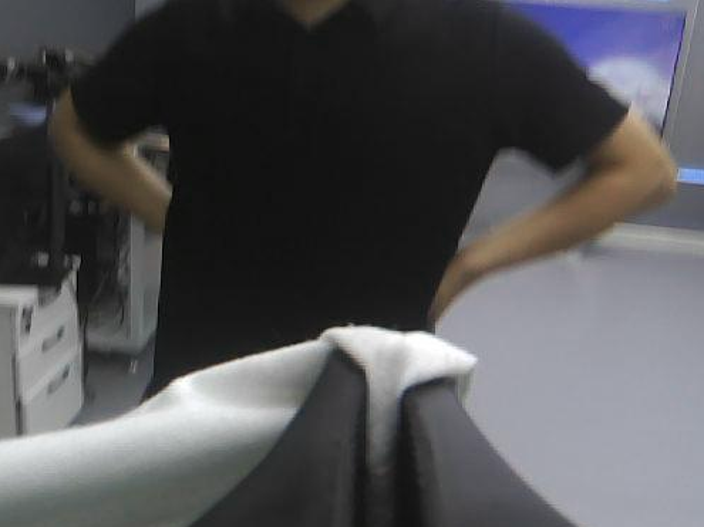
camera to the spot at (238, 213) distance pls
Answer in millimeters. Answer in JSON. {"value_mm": 890}
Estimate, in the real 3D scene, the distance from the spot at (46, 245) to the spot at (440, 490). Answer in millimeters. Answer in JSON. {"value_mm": 2384}
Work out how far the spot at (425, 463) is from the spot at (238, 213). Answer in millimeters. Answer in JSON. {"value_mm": 824}
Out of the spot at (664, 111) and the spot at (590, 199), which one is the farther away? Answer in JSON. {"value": "spot at (664, 111)"}
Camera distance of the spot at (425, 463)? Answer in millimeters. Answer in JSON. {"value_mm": 85}
